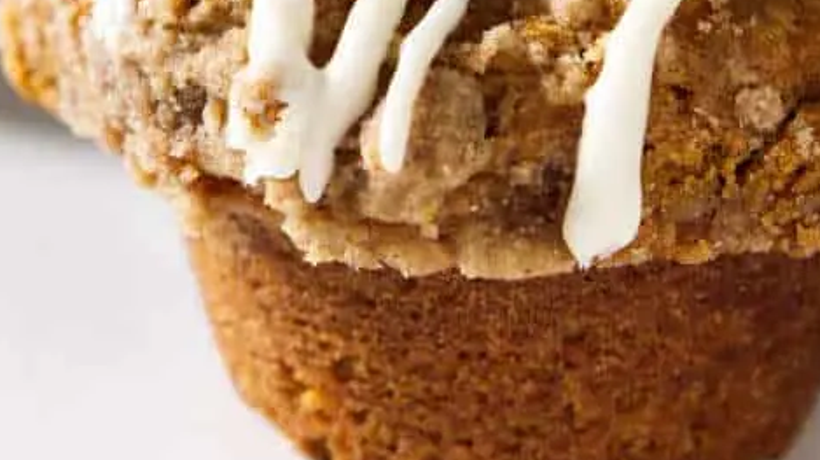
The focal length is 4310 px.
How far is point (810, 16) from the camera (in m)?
0.416
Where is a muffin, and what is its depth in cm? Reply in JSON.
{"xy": [535, 109], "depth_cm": 40.5}
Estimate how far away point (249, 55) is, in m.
0.406
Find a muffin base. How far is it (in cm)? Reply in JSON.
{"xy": [520, 366], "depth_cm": 42.5}
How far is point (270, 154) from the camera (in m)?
0.401
